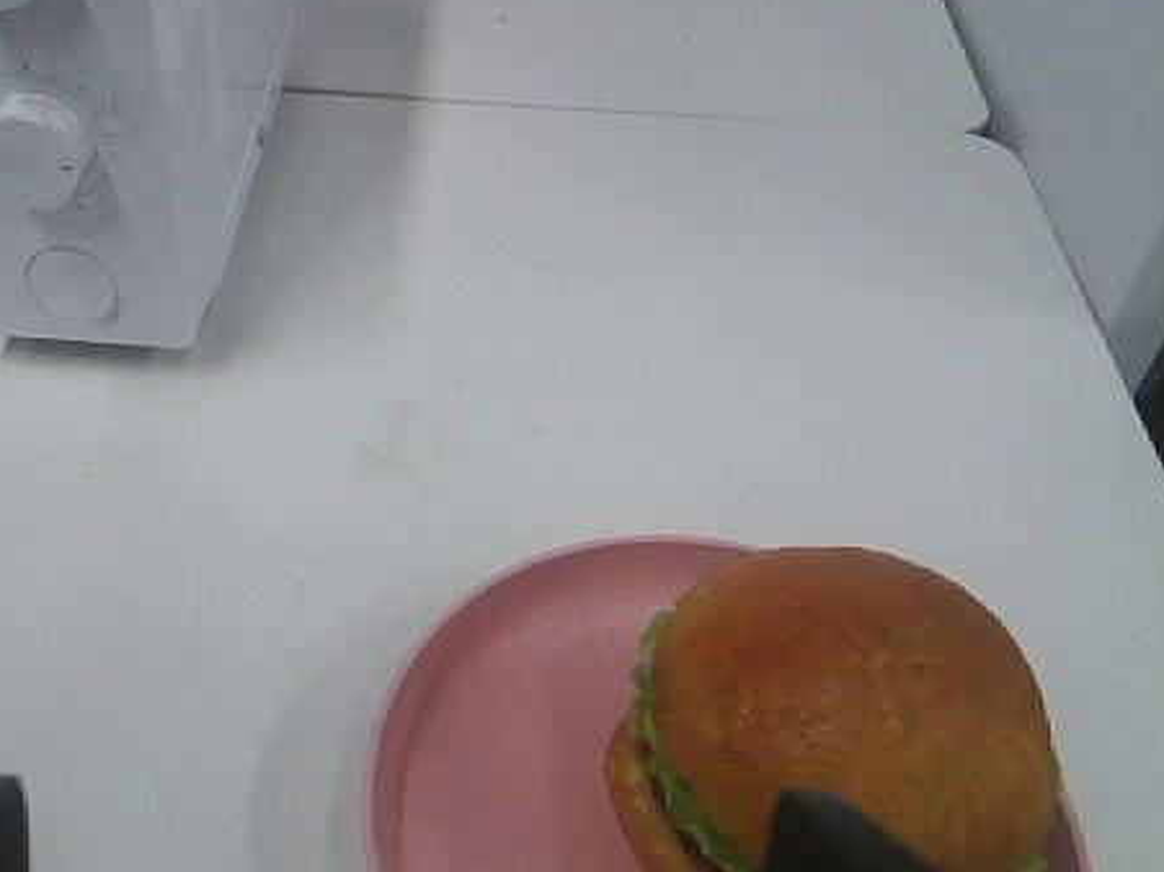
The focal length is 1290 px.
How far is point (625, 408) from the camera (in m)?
0.53
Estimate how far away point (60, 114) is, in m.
0.45
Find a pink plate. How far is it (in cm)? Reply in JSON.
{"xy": [501, 819], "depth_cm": 38.4}
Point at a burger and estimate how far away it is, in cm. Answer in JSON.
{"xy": [832, 700], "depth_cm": 30.2}
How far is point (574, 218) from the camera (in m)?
0.62
